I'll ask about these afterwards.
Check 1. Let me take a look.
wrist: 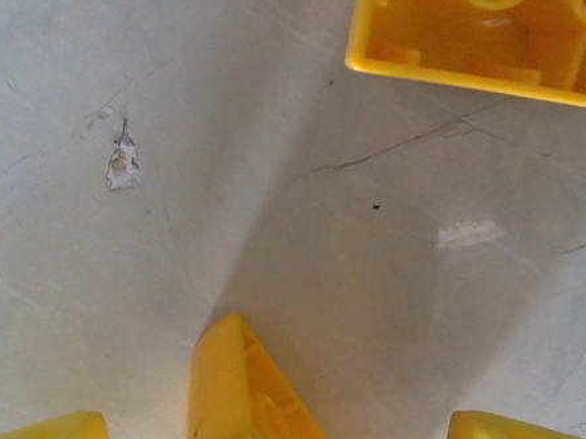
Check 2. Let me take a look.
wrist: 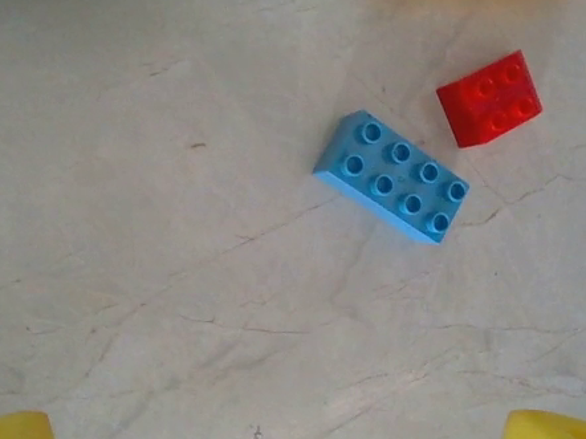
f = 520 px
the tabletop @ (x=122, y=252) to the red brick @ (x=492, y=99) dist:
178 mm
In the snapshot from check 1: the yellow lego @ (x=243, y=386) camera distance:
74 mm
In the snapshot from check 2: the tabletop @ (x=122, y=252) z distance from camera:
214 mm
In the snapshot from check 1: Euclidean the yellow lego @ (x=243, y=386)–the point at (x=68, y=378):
41 mm
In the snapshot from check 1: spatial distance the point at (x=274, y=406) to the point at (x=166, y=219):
35 mm
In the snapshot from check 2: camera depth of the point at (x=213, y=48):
224 mm
